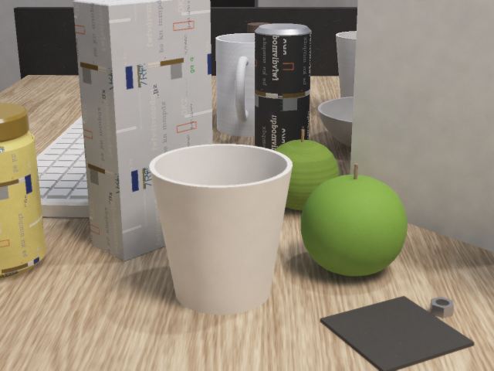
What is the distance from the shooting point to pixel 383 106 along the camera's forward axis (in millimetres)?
587

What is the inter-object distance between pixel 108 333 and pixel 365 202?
0.581 feet

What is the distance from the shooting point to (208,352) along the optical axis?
0.42 m

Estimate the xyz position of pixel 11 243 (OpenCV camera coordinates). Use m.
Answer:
(-0.155, 0.038, 0.492)

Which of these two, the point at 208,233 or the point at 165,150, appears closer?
the point at 208,233

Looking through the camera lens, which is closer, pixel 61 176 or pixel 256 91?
pixel 61 176

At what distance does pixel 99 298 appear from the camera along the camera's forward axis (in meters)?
0.48

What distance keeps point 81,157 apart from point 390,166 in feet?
0.96

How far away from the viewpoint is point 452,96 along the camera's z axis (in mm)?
538

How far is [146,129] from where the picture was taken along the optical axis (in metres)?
0.51

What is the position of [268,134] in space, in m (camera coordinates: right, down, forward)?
(0.021, -0.049, 0.709)

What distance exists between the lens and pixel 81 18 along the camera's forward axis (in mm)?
494

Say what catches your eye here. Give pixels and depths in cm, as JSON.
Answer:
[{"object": "cup", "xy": [221, 222], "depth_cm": 42.5}, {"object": "can", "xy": [282, 83], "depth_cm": 69.0}]

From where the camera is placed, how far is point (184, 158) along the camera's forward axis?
0.49 meters

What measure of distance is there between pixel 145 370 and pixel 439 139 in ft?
0.93

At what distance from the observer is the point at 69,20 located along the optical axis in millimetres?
1153

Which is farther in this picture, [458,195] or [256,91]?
[256,91]

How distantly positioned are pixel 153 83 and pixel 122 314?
0.517ft
